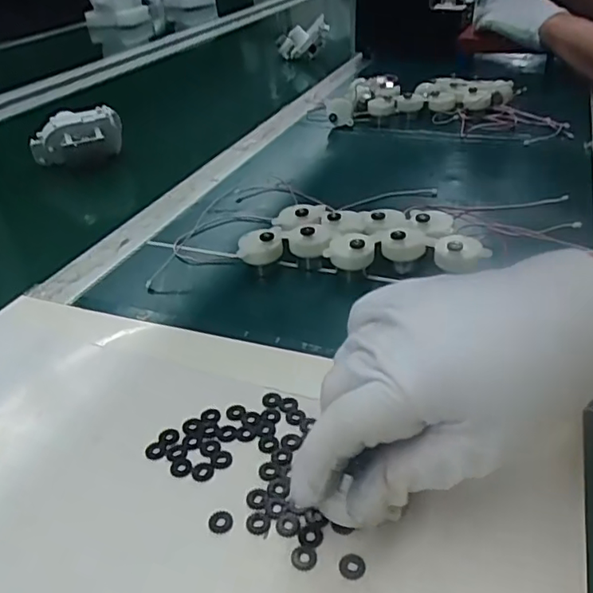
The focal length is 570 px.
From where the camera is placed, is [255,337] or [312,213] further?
[312,213]

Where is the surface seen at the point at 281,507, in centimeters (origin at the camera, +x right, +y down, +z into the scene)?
(-0.7, 9.6, 25.9)

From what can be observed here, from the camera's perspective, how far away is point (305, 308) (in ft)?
1.295

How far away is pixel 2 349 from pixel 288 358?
18.2 cm

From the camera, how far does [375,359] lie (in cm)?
22.6

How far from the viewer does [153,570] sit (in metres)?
0.239

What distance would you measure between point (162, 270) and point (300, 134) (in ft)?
0.995

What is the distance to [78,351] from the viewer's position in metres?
0.362

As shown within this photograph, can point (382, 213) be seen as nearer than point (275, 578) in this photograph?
No

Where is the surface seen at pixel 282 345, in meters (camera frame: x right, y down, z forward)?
(-0.009, 0.031, 0.358)

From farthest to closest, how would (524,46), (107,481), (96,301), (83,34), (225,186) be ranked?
(83,34) > (524,46) > (225,186) > (96,301) > (107,481)

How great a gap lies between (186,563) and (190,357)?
5.28 inches

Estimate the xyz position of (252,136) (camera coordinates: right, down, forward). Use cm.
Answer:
(-5.2, -18.8, 67.4)

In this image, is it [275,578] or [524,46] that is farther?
[524,46]

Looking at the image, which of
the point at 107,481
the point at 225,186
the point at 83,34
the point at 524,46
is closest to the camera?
the point at 107,481

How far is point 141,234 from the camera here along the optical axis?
487 mm

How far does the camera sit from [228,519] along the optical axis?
25.6 cm

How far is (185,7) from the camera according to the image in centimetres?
147.0

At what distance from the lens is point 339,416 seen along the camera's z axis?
224 mm

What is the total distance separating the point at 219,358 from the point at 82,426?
86mm

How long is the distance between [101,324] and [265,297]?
0.371 feet

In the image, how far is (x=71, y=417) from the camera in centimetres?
31.6

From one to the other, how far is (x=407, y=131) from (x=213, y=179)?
233mm
